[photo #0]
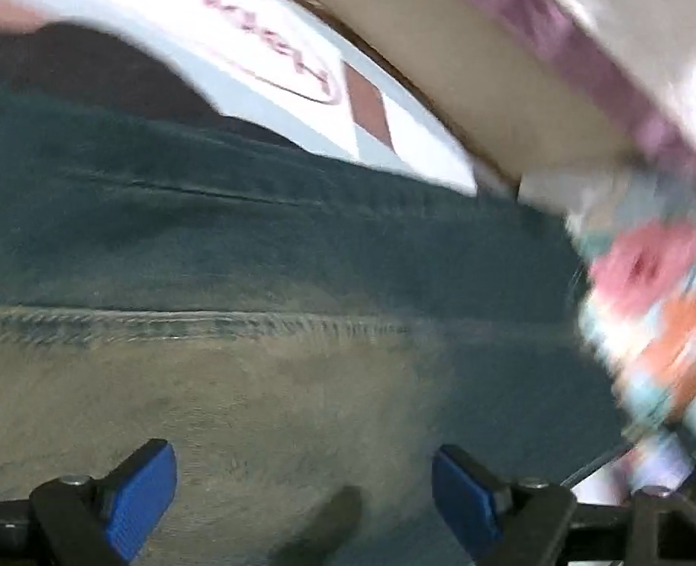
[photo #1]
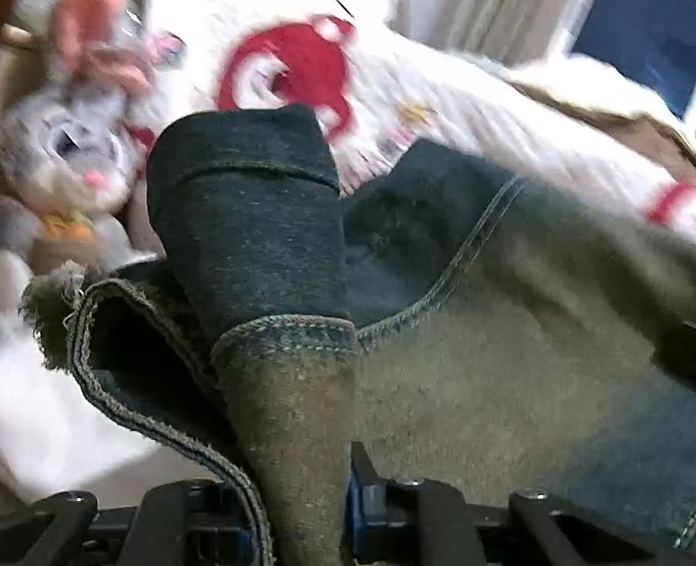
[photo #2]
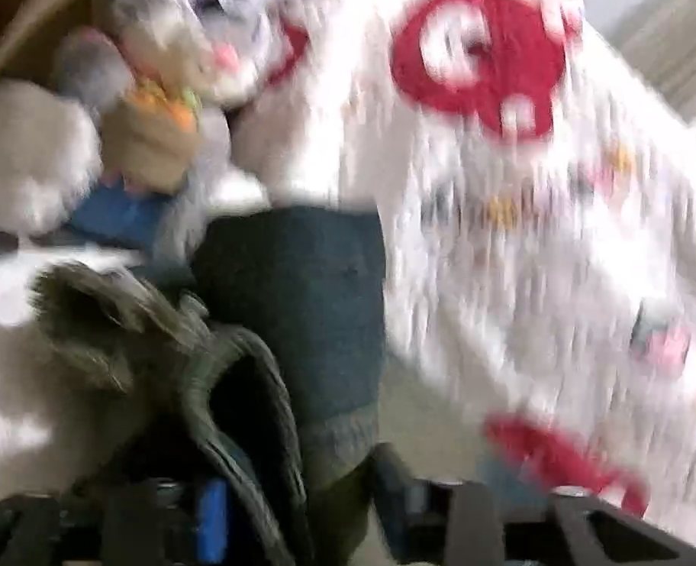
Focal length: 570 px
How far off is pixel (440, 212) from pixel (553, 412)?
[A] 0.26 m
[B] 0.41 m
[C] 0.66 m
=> [A] 0.26 m
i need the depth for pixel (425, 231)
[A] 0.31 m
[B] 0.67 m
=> [B] 0.67 m
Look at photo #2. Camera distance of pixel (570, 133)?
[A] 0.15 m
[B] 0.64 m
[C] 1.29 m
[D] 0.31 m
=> [B] 0.64 m
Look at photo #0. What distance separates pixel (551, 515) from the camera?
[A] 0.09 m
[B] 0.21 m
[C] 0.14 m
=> [A] 0.09 m
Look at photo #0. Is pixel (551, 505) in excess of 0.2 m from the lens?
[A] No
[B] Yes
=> [A] No
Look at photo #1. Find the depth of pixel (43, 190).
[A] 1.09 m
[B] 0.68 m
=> [B] 0.68 m
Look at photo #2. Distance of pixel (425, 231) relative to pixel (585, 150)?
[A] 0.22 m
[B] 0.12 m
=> [A] 0.22 m
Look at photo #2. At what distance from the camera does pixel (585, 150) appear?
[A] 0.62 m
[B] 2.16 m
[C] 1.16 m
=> [A] 0.62 m
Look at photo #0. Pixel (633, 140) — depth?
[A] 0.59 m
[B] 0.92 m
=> [A] 0.59 m
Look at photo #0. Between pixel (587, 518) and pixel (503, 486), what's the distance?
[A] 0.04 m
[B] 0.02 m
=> [B] 0.02 m
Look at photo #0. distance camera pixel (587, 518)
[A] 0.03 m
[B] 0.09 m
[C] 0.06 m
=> [B] 0.09 m
